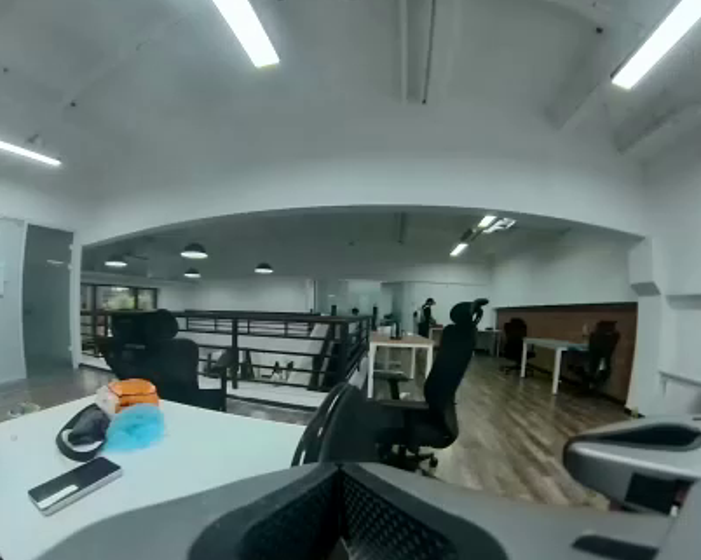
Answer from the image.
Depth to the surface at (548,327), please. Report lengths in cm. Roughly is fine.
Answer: 461 cm.
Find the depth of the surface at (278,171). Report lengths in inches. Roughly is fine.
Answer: 124 in.
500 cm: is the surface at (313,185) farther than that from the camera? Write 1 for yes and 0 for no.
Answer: 0
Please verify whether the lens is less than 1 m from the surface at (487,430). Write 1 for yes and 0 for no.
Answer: 0
